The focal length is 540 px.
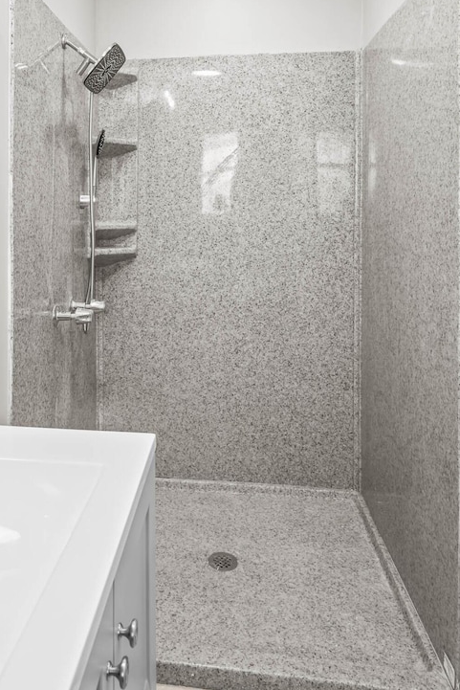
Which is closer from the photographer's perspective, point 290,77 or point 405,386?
point 405,386

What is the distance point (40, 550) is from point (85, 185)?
5.65ft

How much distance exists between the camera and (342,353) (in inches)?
99.3

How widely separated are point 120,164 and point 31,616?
2.19 meters

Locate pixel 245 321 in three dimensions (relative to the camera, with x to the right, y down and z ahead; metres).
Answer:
(0.07, -0.11, 2.53)

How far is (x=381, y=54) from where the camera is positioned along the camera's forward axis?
200cm

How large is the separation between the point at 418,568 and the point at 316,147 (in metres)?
1.71

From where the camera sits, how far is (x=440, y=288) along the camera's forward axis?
152 centimetres

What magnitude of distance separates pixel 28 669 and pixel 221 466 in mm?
2112

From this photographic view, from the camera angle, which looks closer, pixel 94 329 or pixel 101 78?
pixel 101 78

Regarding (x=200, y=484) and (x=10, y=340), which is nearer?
(x=10, y=340)

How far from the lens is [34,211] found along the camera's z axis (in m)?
1.70

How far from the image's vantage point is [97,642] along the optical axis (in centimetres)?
67

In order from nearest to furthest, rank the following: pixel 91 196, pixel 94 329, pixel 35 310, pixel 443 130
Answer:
pixel 443 130 → pixel 35 310 → pixel 91 196 → pixel 94 329

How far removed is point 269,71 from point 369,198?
0.74 metres

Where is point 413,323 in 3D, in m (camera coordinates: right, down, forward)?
(0.59, -0.07, 1.75)

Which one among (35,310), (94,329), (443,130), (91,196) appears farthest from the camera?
(94,329)

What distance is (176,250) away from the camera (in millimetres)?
2501

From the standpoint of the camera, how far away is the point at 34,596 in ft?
2.48

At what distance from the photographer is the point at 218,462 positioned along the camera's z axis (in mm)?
2624

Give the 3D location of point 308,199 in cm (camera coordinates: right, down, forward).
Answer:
(36, -66, 243)

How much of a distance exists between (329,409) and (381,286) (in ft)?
2.26

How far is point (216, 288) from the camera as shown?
2.51m
